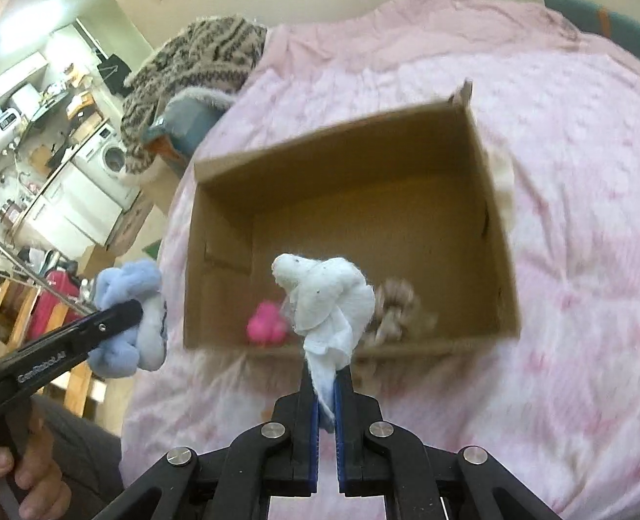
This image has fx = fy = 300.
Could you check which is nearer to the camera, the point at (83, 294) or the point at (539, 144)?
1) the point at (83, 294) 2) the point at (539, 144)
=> 2
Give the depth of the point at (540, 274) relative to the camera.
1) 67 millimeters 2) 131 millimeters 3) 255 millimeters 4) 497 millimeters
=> 3
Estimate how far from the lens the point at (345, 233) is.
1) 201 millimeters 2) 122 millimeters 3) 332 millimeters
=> 3
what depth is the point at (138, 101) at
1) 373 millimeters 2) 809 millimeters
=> 2
